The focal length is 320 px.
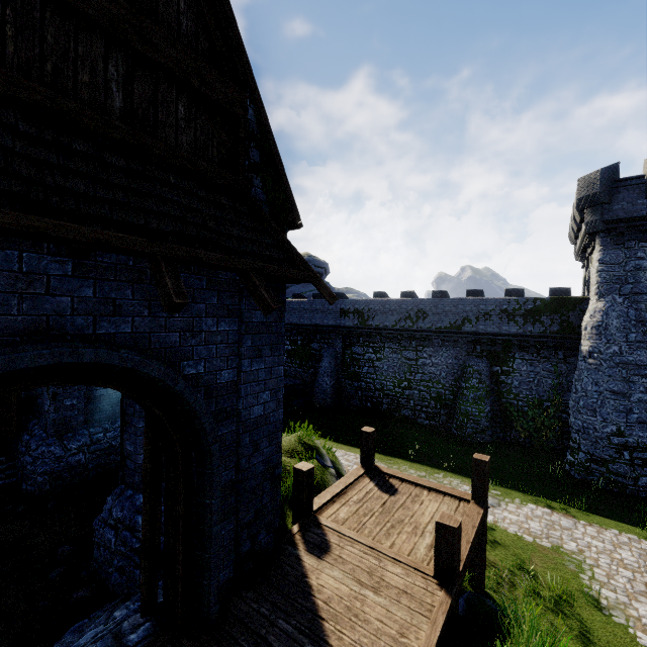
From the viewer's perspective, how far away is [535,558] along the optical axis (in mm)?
11328

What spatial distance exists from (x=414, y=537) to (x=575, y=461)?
1755 centimetres

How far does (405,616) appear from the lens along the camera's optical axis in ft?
15.1

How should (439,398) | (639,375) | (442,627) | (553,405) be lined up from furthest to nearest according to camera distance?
1. (439,398)
2. (553,405)
3. (639,375)
4. (442,627)

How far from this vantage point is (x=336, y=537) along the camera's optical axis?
620 cm

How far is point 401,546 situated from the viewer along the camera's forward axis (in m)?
6.20

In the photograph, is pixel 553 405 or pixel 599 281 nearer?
pixel 599 281

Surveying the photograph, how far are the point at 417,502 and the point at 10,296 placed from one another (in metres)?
8.26

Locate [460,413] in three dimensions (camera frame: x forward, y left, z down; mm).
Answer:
(23578, -9984, 6595)

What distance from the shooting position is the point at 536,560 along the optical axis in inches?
442

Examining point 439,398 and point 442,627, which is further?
point 439,398

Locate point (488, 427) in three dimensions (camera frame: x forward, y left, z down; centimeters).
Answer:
(2280, -1165, 730)

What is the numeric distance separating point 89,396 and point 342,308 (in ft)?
74.1

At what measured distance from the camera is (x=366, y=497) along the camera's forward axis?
784 centimetres

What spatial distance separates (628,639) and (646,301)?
15.5 meters

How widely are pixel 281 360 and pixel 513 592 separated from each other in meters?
10.9

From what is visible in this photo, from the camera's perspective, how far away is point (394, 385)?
28.3 metres

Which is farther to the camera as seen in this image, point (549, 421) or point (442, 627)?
point (549, 421)

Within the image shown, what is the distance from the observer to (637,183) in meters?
16.7

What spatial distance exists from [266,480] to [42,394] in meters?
10.2

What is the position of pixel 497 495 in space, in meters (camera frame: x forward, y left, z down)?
(15.49, -8.35, 8.25)

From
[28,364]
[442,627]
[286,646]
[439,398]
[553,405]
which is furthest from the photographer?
[439,398]

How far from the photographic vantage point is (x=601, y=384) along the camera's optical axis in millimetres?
17375
